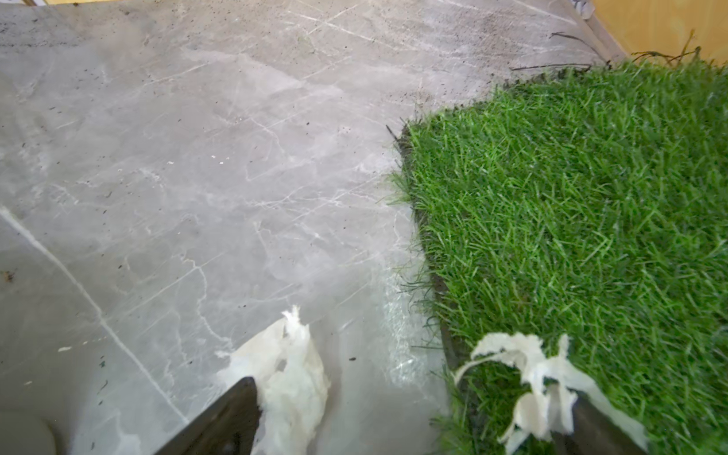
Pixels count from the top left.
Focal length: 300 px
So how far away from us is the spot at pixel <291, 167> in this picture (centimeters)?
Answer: Approx. 21.3 centimeters.
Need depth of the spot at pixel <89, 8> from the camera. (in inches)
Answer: Approx. 13.4 inches.
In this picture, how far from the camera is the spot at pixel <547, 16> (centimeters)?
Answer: Approx. 28.0 centimeters.
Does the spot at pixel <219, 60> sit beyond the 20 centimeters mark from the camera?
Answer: Yes.
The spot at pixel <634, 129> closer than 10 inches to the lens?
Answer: Yes.
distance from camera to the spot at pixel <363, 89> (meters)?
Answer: Approx. 0.245 meters.
